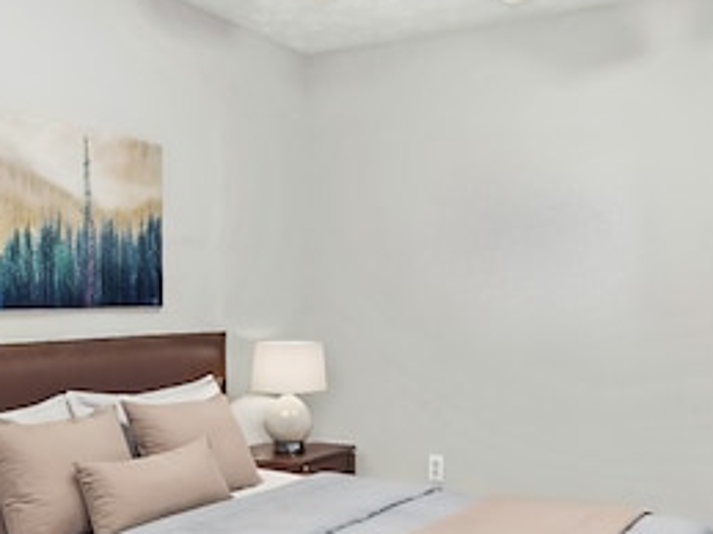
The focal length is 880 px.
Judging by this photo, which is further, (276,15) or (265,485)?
(276,15)

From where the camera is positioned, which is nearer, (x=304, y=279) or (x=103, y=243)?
(x=103, y=243)

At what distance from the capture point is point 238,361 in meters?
4.69

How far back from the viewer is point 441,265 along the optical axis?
4.77 metres

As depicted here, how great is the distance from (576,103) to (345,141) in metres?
1.40

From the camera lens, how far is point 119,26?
4.14 metres

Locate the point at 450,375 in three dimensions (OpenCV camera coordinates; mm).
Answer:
(518, 594, 4710)

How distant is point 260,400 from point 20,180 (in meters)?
1.64

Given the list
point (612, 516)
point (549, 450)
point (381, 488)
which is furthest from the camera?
point (549, 450)

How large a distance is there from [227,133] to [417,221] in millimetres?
1077

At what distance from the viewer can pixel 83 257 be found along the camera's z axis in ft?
12.9

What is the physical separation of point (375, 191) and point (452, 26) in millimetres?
981

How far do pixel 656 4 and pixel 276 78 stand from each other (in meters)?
2.06

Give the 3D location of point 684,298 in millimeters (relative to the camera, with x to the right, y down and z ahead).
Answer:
(1552, 146, 3978)

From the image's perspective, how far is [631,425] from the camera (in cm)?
409

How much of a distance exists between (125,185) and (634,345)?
2.45 metres

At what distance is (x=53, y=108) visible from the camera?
3.84 metres

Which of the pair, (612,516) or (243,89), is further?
(243,89)

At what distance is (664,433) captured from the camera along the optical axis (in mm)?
3995

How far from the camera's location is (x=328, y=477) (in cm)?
364

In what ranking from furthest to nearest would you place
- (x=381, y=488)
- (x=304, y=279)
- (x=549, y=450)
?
(x=304, y=279)
(x=549, y=450)
(x=381, y=488)

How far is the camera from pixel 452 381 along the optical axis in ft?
15.4

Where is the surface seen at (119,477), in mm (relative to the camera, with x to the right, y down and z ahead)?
(-772, 710, 3021)
